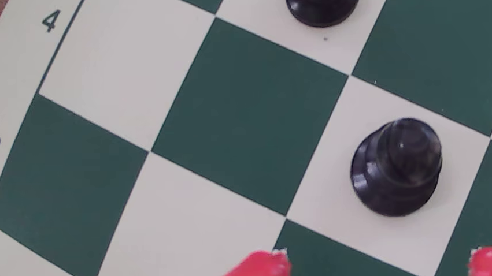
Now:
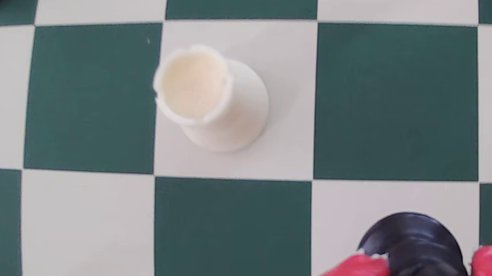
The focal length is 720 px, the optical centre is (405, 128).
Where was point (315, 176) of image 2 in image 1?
out of view
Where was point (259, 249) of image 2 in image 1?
out of view
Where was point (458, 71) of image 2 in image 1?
out of view
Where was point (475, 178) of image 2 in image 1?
out of view
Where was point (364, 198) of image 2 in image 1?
out of view
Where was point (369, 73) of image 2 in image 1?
out of view
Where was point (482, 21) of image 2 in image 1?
out of view
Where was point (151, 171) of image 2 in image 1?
out of view
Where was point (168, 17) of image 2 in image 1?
out of view
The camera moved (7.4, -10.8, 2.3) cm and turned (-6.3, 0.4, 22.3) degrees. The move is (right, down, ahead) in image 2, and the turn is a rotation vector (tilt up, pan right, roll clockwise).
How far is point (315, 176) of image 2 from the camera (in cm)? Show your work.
Same point in image 1: out of view, so can't triangulate
Depth: about 15.8 cm
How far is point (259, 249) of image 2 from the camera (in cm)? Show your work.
Same point in image 1: out of view, so can't triangulate
Depth: about 15.5 cm
